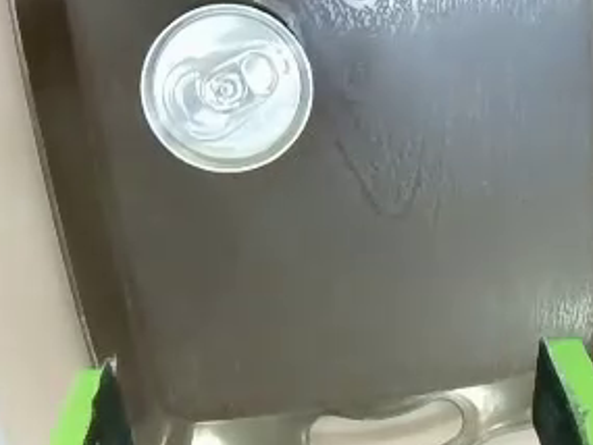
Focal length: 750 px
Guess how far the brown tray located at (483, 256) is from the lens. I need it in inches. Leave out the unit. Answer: 14.8
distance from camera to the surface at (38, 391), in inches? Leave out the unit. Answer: 15.8
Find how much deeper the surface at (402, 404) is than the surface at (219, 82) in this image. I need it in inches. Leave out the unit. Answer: 7.5
